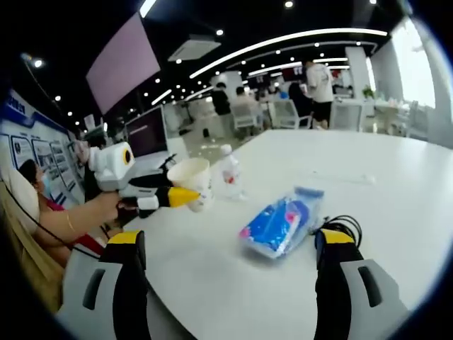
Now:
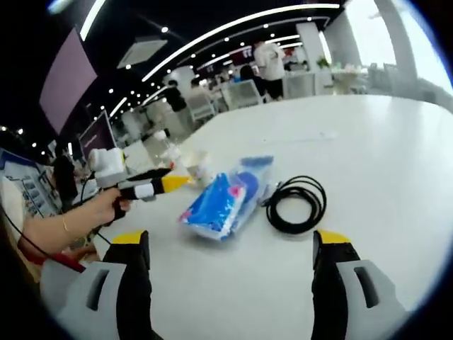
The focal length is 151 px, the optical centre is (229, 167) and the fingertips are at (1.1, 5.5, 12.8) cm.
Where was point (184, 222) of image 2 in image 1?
[249, 239]
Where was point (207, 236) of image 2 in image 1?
[264, 254]
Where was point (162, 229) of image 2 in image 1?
[219, 241]
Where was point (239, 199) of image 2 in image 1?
[293, 225]
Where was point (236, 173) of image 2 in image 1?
[290, 200]
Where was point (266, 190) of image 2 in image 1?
[316, 221]
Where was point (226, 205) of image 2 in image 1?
[282, 229]
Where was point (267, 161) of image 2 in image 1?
[318, 195]
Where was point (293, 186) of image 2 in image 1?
[337, 222]
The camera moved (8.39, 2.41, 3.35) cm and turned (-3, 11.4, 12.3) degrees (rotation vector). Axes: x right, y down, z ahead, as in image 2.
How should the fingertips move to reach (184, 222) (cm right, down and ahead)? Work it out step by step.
Same point in image 1: (249, 239)
Lens distortion: too large to triangulate
Estimated depth ≈ 24.4 cm
Right of the camera ≈ -7.9 cm
Down from the camera ≈ 9.7 cm
From the fingertips = (right, down, depth) - fingertips = (-7.9, 9.7, 24.4) - (1.1, 5.5, 12.8) = (-9.0, 4.2, 11.6) cm
Between the fingers? no
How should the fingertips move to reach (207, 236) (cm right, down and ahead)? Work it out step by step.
Same point in image 1: (264, 254)
Lens distortion: too large to triangulate
Estimated depth ≈ 22.8 cm
Right of the camera ≈ -3.6 cm
Down from the camera ≈ 11.4 cm
From the fingertips = (right, down, depth) - fingertips = (-3.6, 11.4, 22.8) - (1.1, 5.5, 12.8) = (-4.7, 5.9, 10.0) cm
Between the fingers? no
